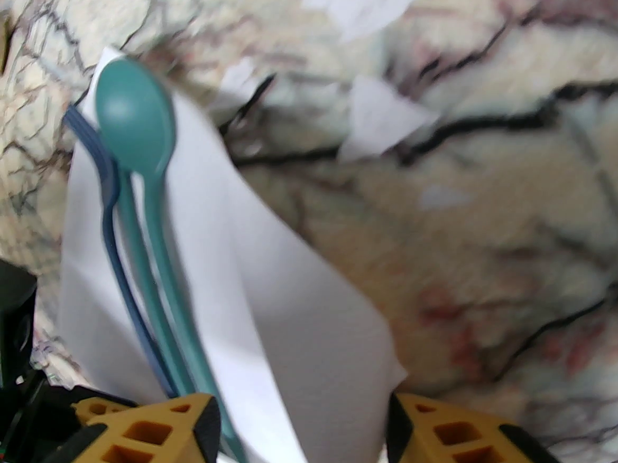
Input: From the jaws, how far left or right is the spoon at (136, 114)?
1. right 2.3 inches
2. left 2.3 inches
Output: 2
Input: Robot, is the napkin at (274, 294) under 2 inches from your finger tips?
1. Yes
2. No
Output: 1
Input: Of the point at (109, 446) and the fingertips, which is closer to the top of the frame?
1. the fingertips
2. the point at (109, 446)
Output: 1
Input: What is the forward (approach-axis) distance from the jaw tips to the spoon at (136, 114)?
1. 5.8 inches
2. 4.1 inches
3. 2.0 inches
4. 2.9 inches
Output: 3
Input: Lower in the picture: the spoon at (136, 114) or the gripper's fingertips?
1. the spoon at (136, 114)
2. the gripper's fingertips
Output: 2
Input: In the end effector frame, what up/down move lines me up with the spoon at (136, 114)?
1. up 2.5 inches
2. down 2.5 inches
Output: 1
